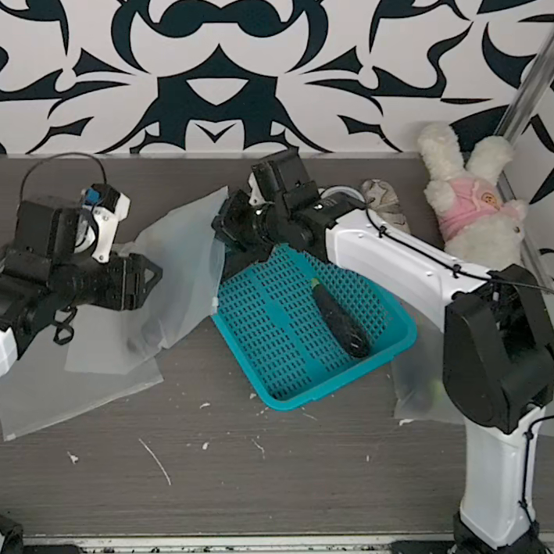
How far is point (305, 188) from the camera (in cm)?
74.5
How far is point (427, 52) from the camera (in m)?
1.09
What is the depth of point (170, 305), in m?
0.91
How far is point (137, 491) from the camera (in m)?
0.83
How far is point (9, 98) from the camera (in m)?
1.13
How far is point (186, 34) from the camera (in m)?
1.06
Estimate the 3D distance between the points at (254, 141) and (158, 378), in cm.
55.3
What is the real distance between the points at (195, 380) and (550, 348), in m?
0.51
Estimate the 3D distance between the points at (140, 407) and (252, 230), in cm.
32.5
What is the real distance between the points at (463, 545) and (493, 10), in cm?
83.2
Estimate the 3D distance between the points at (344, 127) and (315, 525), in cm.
74.8
